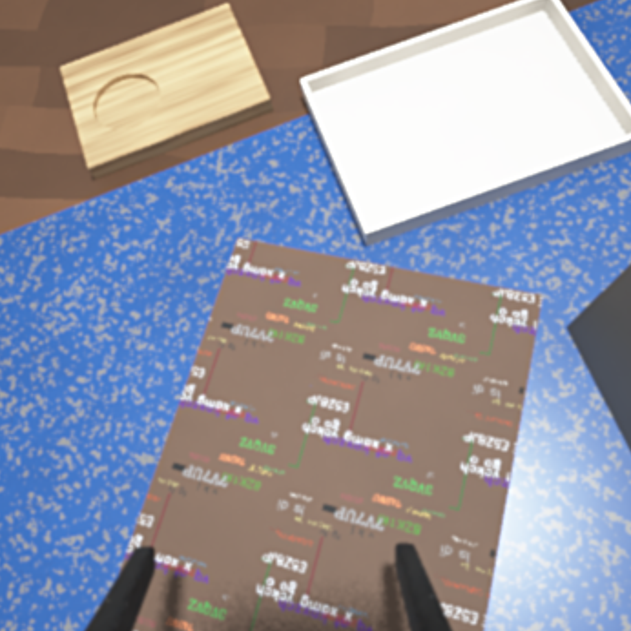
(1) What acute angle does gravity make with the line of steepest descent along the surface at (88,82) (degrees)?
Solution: 90 deg
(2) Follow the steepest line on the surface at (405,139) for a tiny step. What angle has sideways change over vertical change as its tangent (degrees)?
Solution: 90 deg
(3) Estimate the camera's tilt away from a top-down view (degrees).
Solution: 24 deg
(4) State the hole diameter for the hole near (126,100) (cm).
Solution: 3 cm
